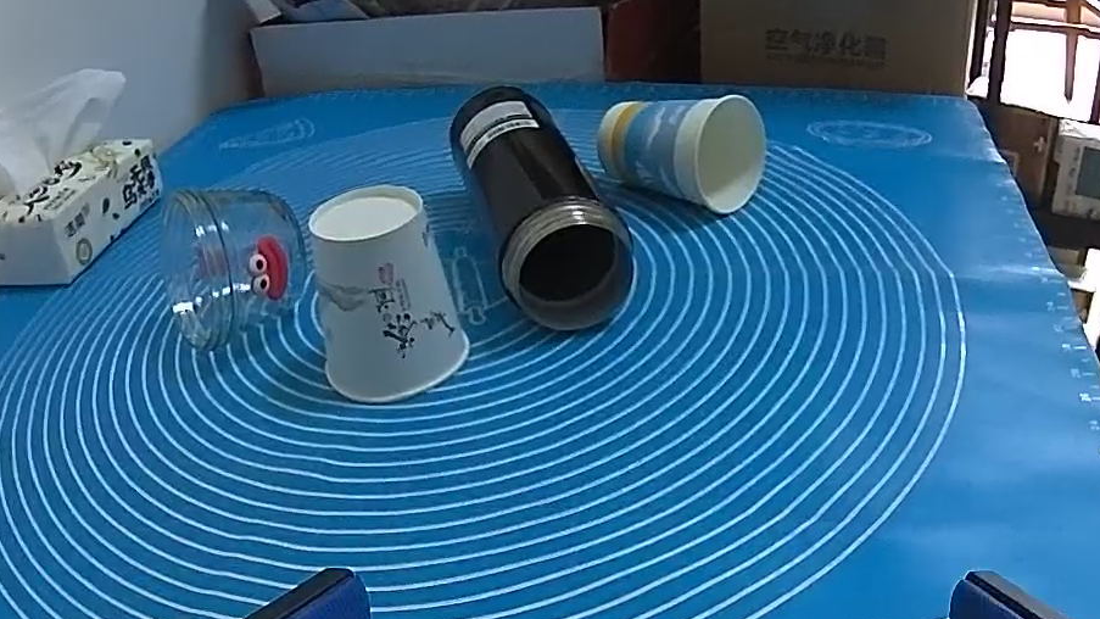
Is the white paper cup located at x=389, y=318 or is the tissue box located at x=38, y=235 the farther one from the camera?
[1] the white paper cup [2] the tissue box
[2] the tissue box
What would a ruler say the white paper cup located at x=389, y=318 is, lengthwise?
[1] 94 mm [2] 426 mm [3] 200 mm
[1] 94 mm
